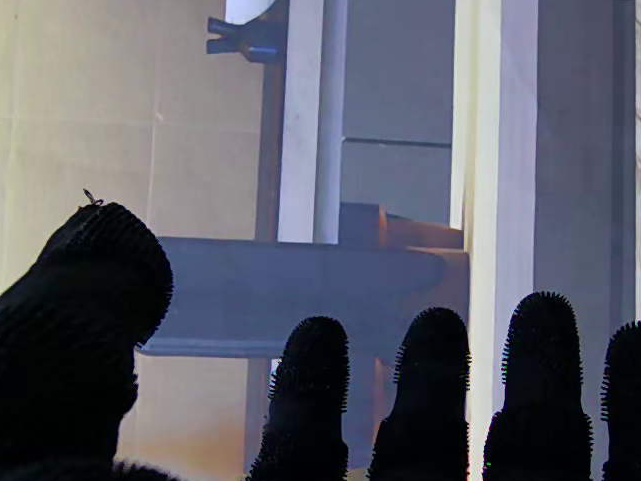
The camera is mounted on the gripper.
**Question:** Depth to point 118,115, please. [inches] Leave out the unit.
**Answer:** 17

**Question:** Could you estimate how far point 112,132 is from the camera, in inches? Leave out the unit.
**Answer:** 17

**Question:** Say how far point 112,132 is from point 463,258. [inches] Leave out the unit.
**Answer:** 11

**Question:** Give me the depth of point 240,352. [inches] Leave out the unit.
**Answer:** 16

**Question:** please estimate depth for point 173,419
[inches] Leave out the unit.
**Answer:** 16

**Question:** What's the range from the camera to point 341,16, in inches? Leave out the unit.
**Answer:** 17

